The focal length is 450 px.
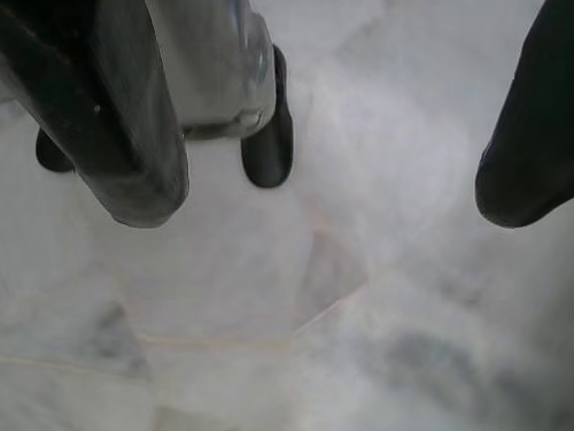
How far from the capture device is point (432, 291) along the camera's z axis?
63.0 cm

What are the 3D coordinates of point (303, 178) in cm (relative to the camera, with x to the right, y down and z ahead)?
(2.3, -5.1, 62.7)

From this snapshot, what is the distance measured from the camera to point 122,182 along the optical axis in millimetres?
75

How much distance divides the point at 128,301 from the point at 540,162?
0.63 m

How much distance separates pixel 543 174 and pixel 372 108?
0.57 metres

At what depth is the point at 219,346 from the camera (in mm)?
632

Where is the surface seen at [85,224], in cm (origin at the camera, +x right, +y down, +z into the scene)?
(-28.0, 1.3, 63.1)

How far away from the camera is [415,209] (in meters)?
0.63

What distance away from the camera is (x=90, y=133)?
0.06 metres

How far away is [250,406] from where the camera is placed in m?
0.63

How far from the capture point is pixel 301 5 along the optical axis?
2.037 feet

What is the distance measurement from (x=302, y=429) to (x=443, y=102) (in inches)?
19.63

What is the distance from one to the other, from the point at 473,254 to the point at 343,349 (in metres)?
0.23

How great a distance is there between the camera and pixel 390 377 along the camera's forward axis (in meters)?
0.63

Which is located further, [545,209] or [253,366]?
[253,366]

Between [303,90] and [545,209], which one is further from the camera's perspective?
[303,90]
